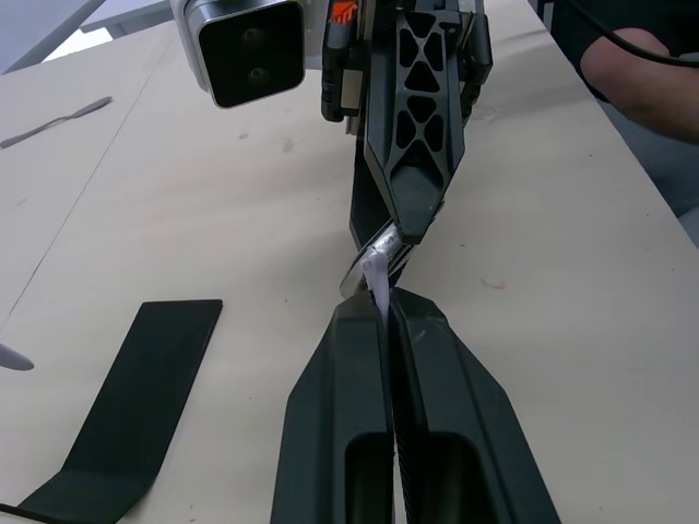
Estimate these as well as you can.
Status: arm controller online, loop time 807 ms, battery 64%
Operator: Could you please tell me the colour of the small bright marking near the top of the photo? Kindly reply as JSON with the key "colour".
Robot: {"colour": "orange-red"}
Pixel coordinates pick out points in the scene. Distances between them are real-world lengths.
Operator: How far off is pixel [510, 150] from pixel [411, 383]?
Robot: About 22.9 cm
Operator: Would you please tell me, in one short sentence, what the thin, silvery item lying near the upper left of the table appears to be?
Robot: It appears to be a fork.
Operator: Please tell me the depth of pixel [128, 140] as seen from the camera.
Robot: About 40.9 cm
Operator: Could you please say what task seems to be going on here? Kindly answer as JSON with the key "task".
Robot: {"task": "two grippers handling a small shiny object together, possibly passing it from one to the other"}
Operator: Measure how far the spot at [377, 268] and pixel [128, 140] are from each other.
Robot: About 39.6 cm
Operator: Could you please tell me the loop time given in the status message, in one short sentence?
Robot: The loop time is 807 ms.
Operator: How far apart, point to point, are pixel [56, 318] and pixel [617, 204]?
Robot: About 33.8 cm
